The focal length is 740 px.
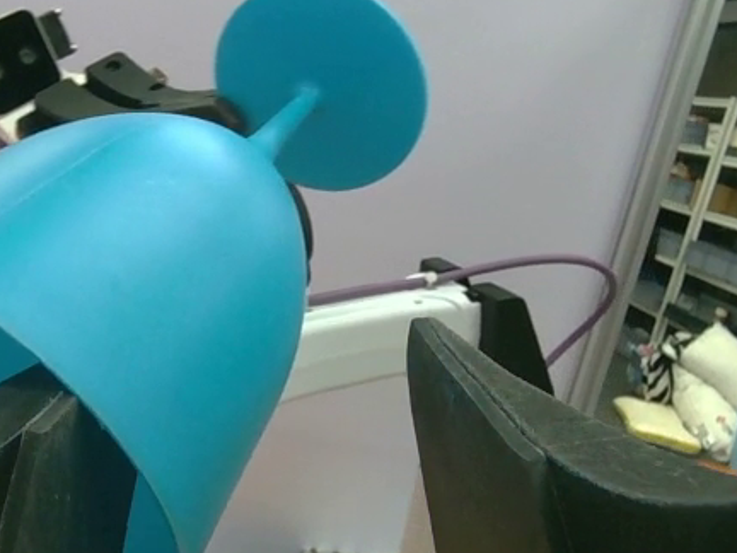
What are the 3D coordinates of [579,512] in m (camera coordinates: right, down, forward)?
(0.018, 0.020, 0.067)

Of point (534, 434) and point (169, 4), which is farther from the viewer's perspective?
point (169, 4)

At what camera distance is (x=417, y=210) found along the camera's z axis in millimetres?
868

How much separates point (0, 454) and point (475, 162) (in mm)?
825

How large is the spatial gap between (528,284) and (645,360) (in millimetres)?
3894

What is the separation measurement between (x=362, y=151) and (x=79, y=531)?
17.0 cm

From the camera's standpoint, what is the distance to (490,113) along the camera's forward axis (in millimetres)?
855

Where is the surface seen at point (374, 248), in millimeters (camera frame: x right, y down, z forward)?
(4, -34, 868)

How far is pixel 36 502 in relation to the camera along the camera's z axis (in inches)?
3.14

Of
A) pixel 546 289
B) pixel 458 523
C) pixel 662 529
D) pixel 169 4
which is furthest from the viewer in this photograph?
pixel 546 289

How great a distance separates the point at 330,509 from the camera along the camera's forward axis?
954mm

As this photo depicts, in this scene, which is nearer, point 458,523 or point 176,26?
point 458,523

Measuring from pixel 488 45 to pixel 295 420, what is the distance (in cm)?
49.5

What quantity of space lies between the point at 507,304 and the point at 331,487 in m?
0.53

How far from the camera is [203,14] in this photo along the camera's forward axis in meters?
0.75

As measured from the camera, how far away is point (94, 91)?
1.044ft

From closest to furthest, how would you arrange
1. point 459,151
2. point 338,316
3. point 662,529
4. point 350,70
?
1. point 662,529
2. point 350,70
3. point 338,316
4. point 459,151

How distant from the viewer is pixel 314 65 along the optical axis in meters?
0.23

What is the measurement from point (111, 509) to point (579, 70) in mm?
846

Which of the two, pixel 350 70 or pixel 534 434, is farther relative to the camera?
pixel 350 70

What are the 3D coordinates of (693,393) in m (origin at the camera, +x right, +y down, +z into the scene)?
(1.765, 0.634, 4.314)

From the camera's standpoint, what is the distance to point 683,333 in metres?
4.66

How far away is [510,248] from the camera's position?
2.982ft
